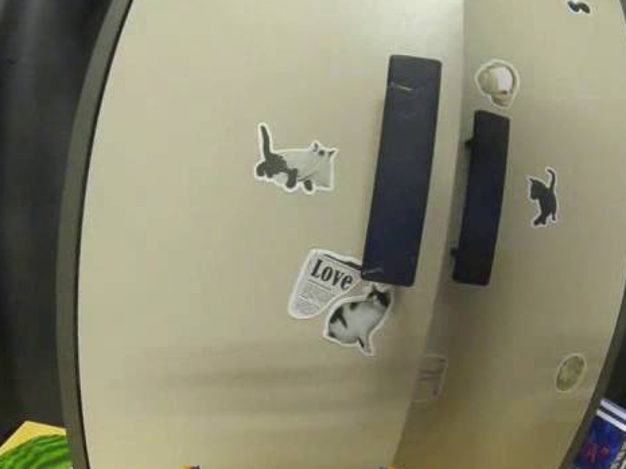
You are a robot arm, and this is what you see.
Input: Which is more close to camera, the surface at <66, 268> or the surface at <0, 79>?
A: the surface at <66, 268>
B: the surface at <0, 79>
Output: A: the surface at <66, 268>
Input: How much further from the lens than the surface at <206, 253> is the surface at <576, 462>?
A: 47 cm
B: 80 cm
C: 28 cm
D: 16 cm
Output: D: 16 cm
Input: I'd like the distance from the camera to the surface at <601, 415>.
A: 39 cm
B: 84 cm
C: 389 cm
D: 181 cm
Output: A: 39 cm
